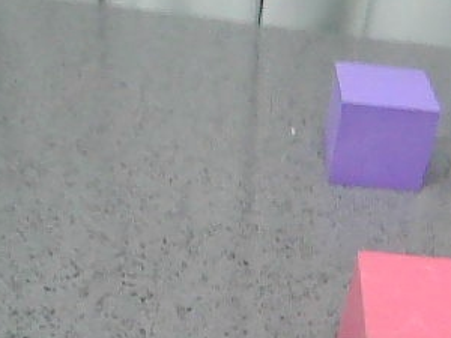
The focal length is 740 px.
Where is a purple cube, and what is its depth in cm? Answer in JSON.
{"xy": [384, 108], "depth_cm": 43.6}
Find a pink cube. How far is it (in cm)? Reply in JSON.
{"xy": [430, 316], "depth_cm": 28.6}
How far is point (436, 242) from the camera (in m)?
0.429
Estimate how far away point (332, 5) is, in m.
0.675
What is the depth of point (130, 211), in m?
0.413
